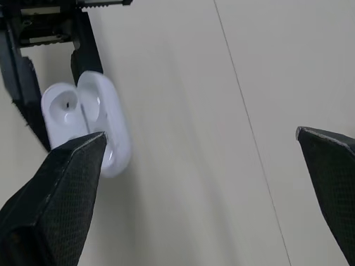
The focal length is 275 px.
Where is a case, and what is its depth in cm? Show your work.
Position in the image: (88, 121)
Endpoints: (49, 139), (124, 116)
Size in pixels = √((124 − 49)² + (139 − 116)²) = 78 px
Physical size ≈ 3.6 cm
Depth = focal length × physical size / size in pixels = 275 × 3.6 / 78 = 12.7 cm
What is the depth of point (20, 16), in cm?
13.8
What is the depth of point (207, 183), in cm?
26.4
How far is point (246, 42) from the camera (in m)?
0.36
